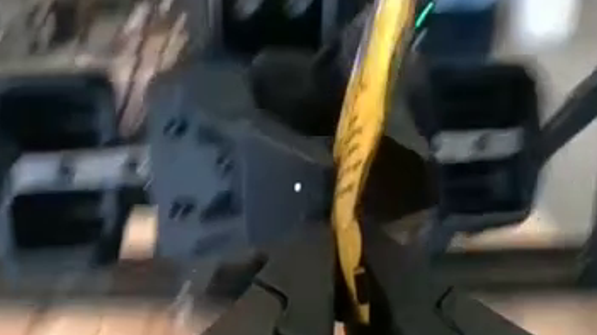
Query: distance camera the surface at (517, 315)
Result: Estimated at 55.0 centimeters.
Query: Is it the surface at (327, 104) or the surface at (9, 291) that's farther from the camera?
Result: The surface at (9, 291), it's more distant.
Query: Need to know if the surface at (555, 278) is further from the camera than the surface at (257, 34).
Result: Yes
